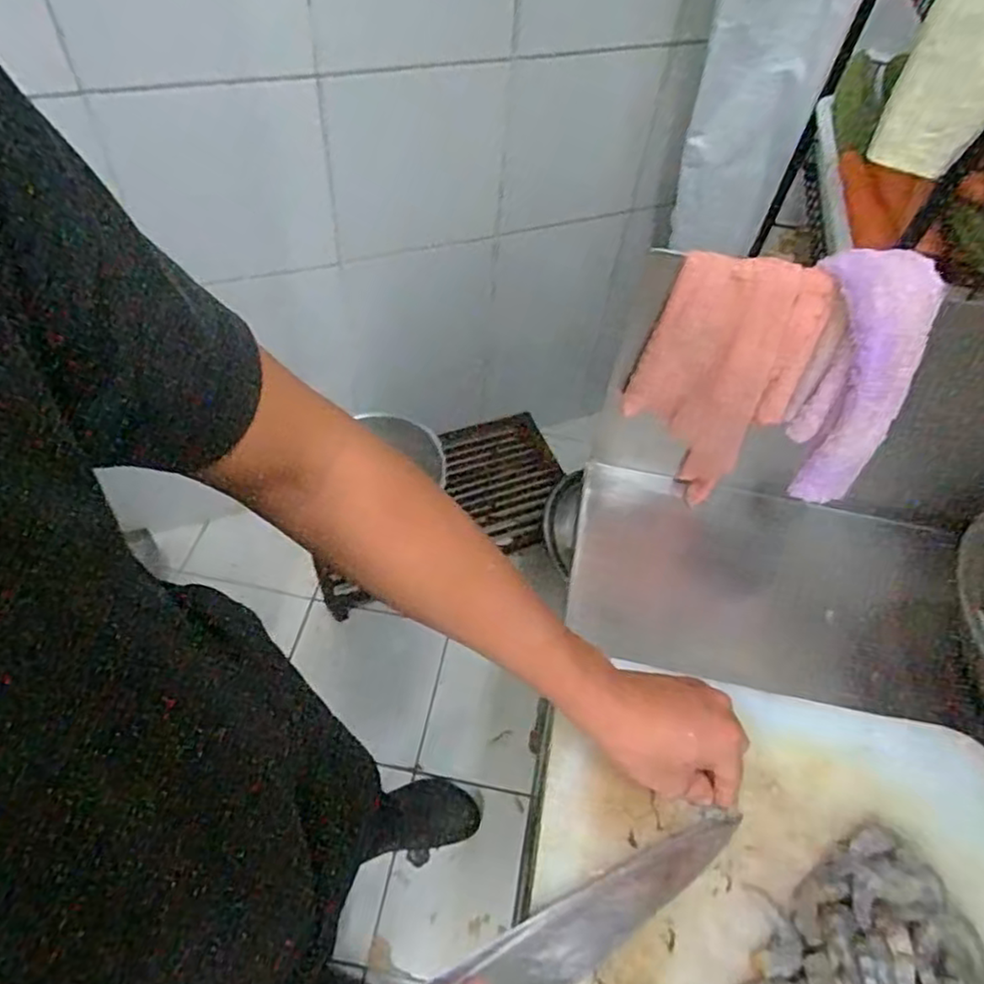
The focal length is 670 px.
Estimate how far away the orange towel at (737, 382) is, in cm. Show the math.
Edges: (798, 264), (688, 501)
Actual size ≈ 23.2 cm
Apparent size = √((798 - 688)² + (501 - 264)²) = 261 px
Depth = focal length · actual size / apparent size = 670 · 23.2 / 261 = 59.6 cm
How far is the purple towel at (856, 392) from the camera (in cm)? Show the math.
Edges: (888, 249), (835, 501)
Actual size ≈ 20.7 cm
Apparent size = √((888 - 835)² + (501 - 249)²) = 258 px
Depth = focal length · actual size / apparent size = 670 · 20.7 / 258 = 53.8 cm
